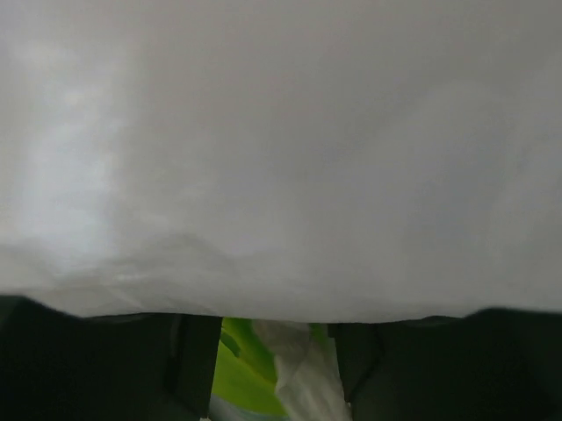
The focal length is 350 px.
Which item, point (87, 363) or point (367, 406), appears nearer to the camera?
point (87, 363)

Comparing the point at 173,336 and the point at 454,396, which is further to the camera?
the point at 173,336

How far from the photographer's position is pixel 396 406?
7.7cm

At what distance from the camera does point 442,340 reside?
52mm

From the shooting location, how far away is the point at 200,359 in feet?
0.368

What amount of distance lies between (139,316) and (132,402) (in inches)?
0.69

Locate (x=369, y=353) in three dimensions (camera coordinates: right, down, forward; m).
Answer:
(0.024, 0.040, 0.094)

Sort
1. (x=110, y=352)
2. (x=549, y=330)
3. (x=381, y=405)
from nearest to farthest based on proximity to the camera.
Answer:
1. (x=549, y=330)
2. (x=110, y=352)
3. (x=381, y=405)

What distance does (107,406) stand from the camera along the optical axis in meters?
0.062

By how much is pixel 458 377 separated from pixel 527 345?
1.8cm

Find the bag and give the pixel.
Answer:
[281,158]

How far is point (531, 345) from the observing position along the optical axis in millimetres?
38

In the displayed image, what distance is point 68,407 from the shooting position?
52mm

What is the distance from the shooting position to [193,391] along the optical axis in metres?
0.108

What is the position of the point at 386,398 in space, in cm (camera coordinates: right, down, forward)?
(2.5, 4.4, 8.0)

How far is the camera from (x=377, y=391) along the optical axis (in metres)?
0.087
